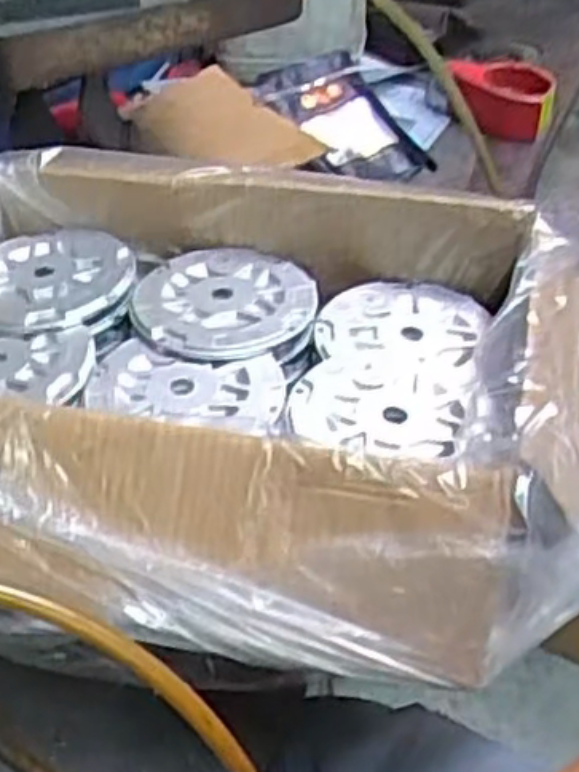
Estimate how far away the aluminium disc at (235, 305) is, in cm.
78.4
